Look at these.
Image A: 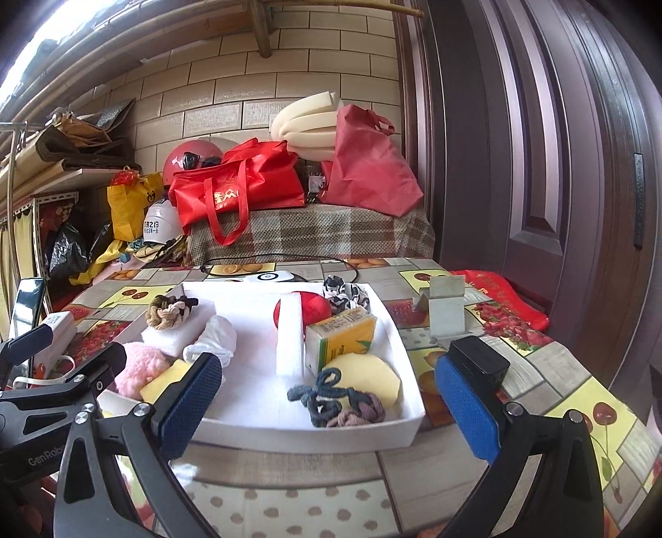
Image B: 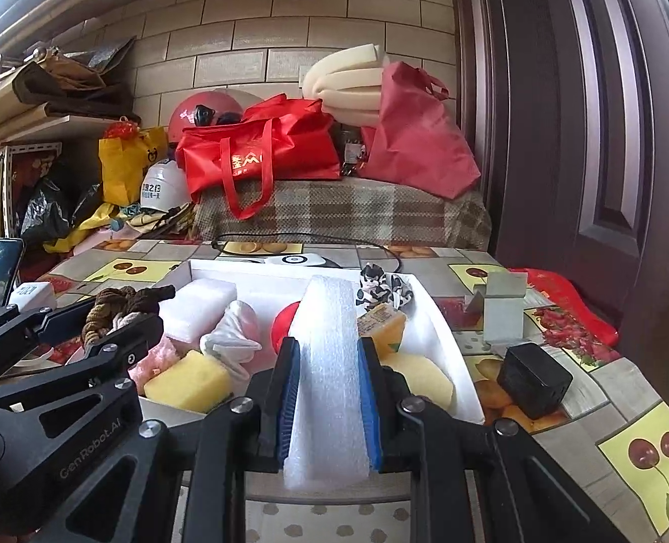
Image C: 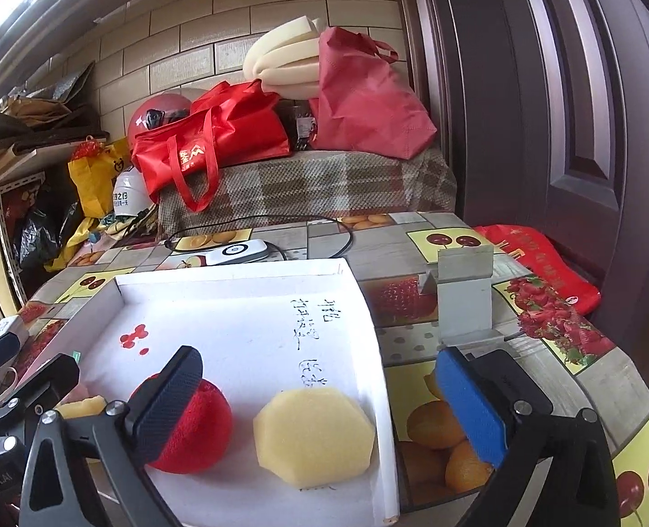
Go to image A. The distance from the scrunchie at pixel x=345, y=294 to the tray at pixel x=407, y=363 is 6 inches.
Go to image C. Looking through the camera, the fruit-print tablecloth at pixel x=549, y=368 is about 6 inches away.
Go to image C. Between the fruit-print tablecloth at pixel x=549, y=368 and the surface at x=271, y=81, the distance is 30 inches.
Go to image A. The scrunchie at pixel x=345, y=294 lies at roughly 13 inches from the camera.
